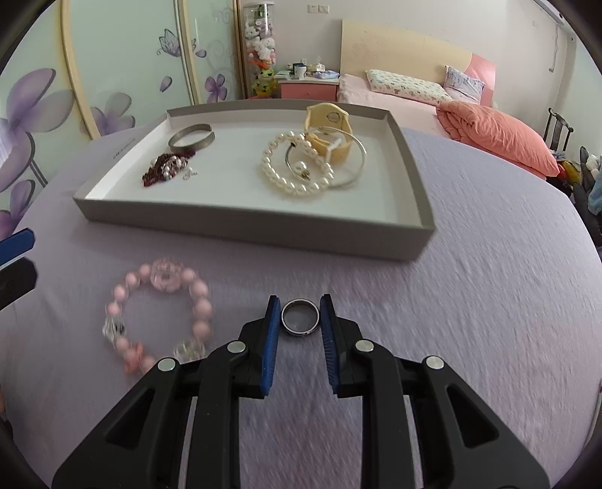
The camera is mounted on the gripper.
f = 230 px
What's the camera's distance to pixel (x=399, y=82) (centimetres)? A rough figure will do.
approx. 128 centimetres
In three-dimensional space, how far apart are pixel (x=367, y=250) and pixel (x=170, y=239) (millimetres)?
approx. 145 millimetres
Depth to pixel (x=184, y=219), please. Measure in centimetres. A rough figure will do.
approx. 15 centimetres
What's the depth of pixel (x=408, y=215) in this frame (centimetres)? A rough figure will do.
approx. 16 centimetres
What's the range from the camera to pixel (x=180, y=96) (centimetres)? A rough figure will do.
approx. 104 centimetres
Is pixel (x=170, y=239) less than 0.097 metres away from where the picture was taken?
no
